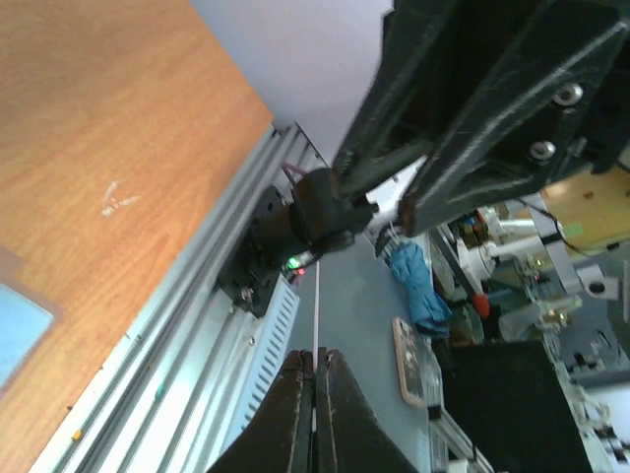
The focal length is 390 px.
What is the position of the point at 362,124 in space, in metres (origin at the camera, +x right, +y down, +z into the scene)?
(0.015, -0.032, 0.114)

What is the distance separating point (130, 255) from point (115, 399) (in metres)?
0.115

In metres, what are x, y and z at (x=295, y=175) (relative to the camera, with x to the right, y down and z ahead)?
(-0.026, -0.094, 0.627)

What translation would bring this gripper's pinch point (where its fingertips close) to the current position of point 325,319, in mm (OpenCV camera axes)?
(18, 86, 443)

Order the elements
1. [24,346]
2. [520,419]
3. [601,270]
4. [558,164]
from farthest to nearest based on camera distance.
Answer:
[520,419] → [601,270] → [24,346] → [558,164]

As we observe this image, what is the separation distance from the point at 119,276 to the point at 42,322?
0.076 meters

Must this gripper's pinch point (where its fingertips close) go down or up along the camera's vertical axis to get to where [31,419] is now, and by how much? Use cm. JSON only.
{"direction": "down", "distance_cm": 7.9}

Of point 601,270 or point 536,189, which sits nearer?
point 536,189

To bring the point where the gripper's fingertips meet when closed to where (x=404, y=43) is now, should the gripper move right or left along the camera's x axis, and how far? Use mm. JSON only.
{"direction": "right", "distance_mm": 28}

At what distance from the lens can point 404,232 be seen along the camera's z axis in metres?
0.108

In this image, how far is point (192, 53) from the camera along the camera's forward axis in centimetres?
52.5

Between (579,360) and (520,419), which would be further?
(579,360)

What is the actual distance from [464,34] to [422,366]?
72.0 centimetres

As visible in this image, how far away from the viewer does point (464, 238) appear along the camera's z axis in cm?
139.1

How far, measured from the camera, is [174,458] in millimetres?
293

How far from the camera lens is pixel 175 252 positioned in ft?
1.221

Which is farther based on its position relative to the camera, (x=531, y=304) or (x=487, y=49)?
(x=531, y=304)

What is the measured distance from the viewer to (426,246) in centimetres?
91.4

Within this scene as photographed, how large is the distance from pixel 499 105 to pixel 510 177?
4.1 cm

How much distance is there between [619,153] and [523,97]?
6.8 centimetres

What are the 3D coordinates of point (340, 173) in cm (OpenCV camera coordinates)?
(0.8, -1.8, 11.4)

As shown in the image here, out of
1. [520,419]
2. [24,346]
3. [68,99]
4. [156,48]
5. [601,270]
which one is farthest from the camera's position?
[520,419]

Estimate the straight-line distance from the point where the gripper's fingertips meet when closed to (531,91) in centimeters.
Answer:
9.1

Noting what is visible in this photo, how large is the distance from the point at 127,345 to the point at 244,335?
0.412 feet

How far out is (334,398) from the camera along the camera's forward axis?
66mm

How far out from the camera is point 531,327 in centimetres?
291.7

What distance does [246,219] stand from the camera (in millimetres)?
478
